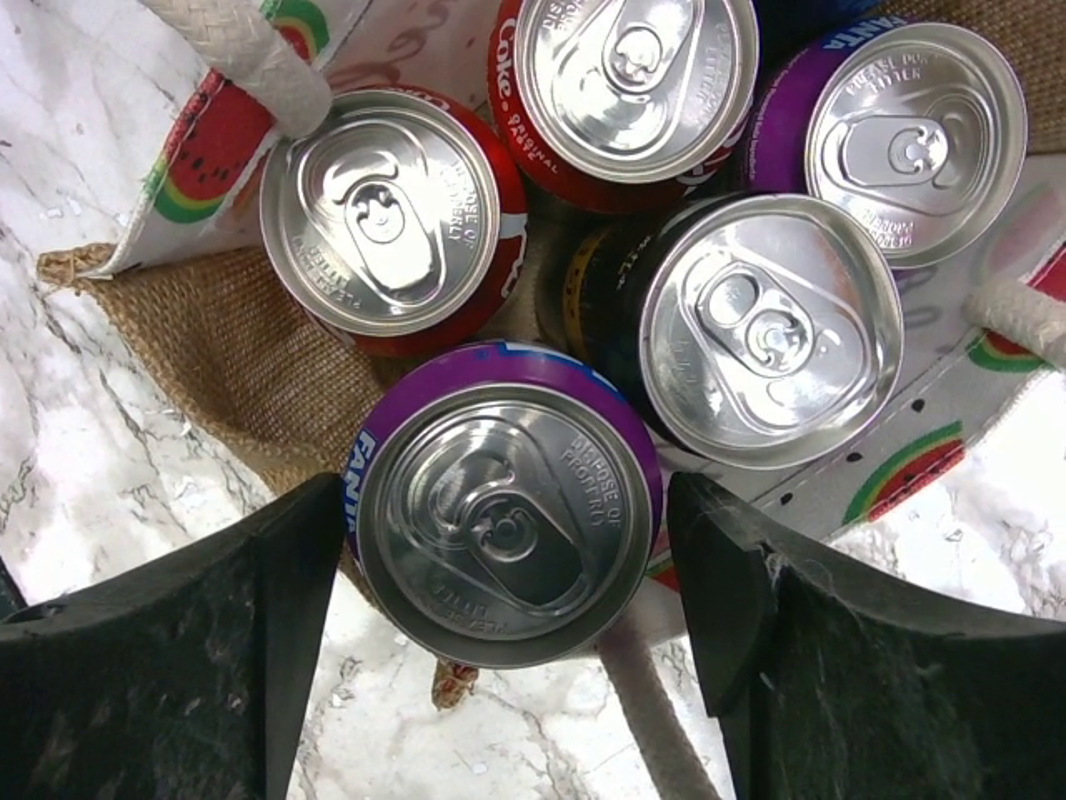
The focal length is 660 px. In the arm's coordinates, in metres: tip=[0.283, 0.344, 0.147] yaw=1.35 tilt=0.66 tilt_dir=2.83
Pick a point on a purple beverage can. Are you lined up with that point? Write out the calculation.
Purple beverage can: pixel (505, 475)
Where the gripper would land, going straight down: (506, 483)
Offset right in the image ≈ -0.001 m
Offset up in the image ≈ 0.012 m
Image right, in the arm's axes = (cos(yaw), sin(yaw)) = (cos(1.35), sin(1.35)) = (0.219, 0.976)
Image up, in the arm's axes = (-sin(yaw), cos(yaw)) = (-0.976, 0.219)
Move = offset right · image right + offset up · image up = -0.001 · (0.219, 0.976) + 0.012 · (-0.976, 0.219) = (-0.012, 0.002) m
Goal = tip + move = (0.283, 0.344) + (-0.012, 0.002) = (0.271, 0.346) m
Length of the move = √((-0.012)² + 0.002²) = 0.012 m
Lined up (within 0.02 m)? 0.012 < 0.02, so yes
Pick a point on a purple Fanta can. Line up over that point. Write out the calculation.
Purple Fanta can: pixel (775, 140)
Where the gripper would land, going straight down: (506, 483)
Offset right in the image ≈ 0.065 m
Offset up in the image ≈ 0.077 m
Image right, in the arm's axes = (cos(yaw), sin(yaw)) = (cos(1.35), sin(1.35)) = (0.219, 0.976)
Image up, in the arm's axes = (-sin(yaw), cos(yaw)) = (-0.976, 0.219)
Move = offset right · image right + offset up · image up = 0.065 · (0.219, 0.976) + 0.077 · (-0.976, 0.219) = (-0.061, 0.080) m
Goal = tip + move = (0.283, 0.344) + (-0.061, 0.080) = (0.222, 0.424) m
Length of the move = √((-0.061)² + 0.080²) = 0.101 m
Lined up before moving (within 0.02 m)? 0.101 ≥ 0.02, so no
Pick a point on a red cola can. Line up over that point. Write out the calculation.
Red cola can: pixel (393, 209)
Where the gripper would land, going straight down: (506, 483)
Offset right in the image ≈ -0.023 m
Offset up in the image ≈ 0.060 m
Image right, in the arm's axes = (cos(yaw), sin(yaw)) = (cos(1.35), sin(1.35)) = (0.219, 0.976)
Image up, in the arm's axes = (-sin(yaw), cos(yaw)) = (-0.976, 0.219)
Move = offset right · image right + offset up · image up = -0.023 · (0.219, 0.976) + 0.060 · (-0.976, 0.219) = (-0.064, -0.009) m
Goal = tip + move = (0.283, 0.344) + (-0.064, -0.009) = (0.219, 0.335) m
Length of the move = √((-0.064)² + (-0.009)²) = 0.065 m
Lined up before moving (within 0.02 m)? 0.065 ≥ 0.02, so no
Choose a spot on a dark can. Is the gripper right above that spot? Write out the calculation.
Dark can: pixel (742, 317)
Where the gripper would land, going straight down: (506, 483)
Offset right in the image ≈ 0.046 m
Offset up in the image ≈ 0.039 m
Image right, in the arm's axes = (cos(yaw), sin(yaw)) = (cos(1.35), sin(1.35)) = (0.219, 0.976)
Image up, in the arm's axes = (-sin(yaw), cos(yaw)) = (-0.976, 0.219)
Move = offset right · image right + offset up · image up = 0.046 · (0.219, 0.976) + 0.039 · (-0.976, 0.219) = (-0.028, 0.053) m
Goal = tip + move = (0.283, 0.344) + (-0.028, 0.053) = (0.255, 0.397) m
Length of the move = √((-0.028)² + 0.053²) = 0.060 m
Lined up (within 0.02 m)? 0.060 ≥ 0.02, so no
